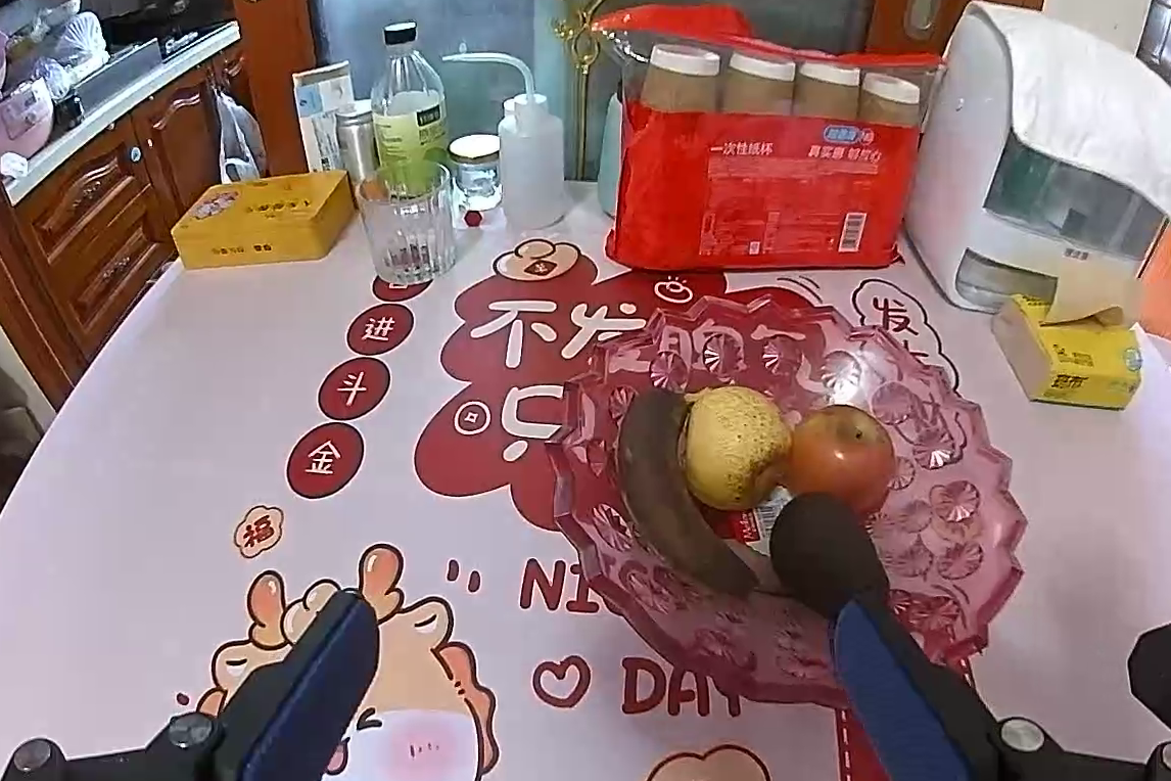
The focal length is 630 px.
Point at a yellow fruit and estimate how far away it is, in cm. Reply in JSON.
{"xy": [736, 438], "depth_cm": 33.2}
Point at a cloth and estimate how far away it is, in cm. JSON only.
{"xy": [1088, 105], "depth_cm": 34.6}
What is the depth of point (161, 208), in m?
1.29
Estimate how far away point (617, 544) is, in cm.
31.4
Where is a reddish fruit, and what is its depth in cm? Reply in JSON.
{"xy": [844, 456], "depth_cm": 34.1}
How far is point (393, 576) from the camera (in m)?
0.34
